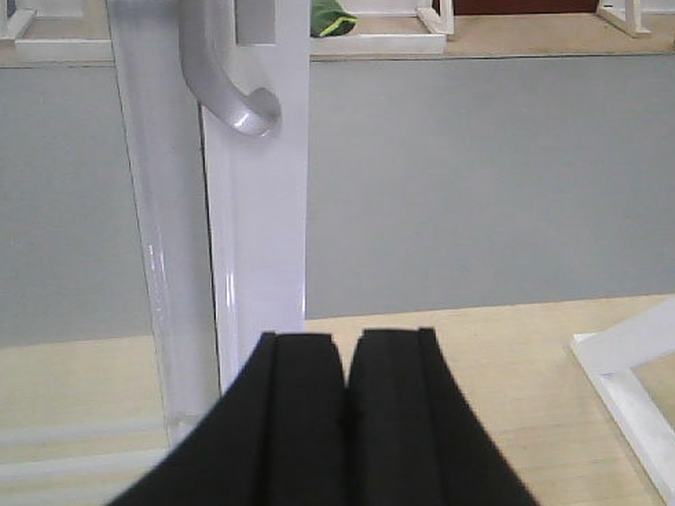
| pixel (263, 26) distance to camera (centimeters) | 45 |
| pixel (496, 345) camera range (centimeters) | 137 |
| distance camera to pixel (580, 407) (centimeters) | 125 |
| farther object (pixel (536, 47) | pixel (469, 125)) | pixel (536, 47) |
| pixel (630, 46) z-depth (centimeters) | 294 |
